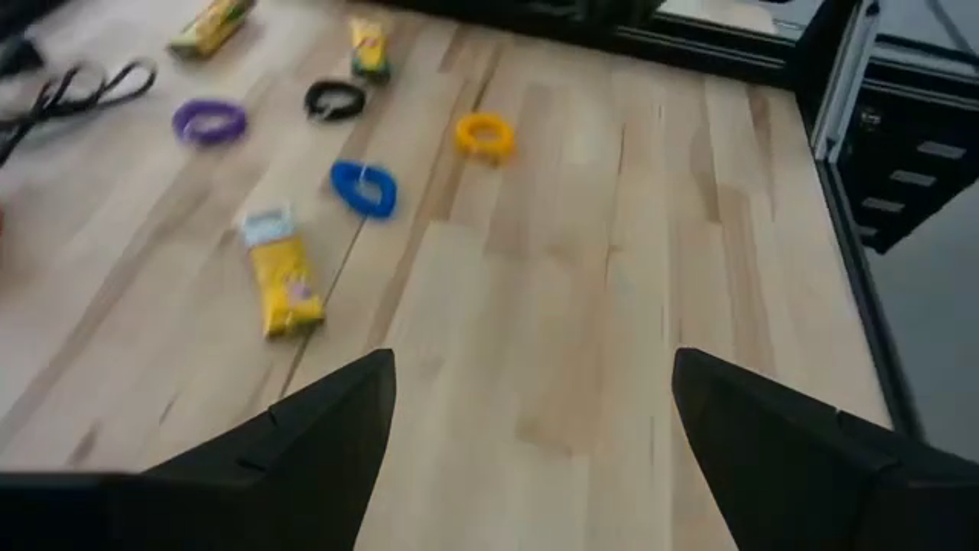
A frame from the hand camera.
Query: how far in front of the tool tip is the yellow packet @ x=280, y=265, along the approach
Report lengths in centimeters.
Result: 18.8 centimeters.
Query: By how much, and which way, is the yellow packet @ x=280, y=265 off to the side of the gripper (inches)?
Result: 5.5 inches to the left.
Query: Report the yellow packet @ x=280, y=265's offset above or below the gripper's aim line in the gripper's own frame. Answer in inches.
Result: 1.5 inches down.
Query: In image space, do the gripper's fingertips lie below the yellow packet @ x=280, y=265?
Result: Yes.
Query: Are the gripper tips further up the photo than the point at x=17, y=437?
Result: Yes.
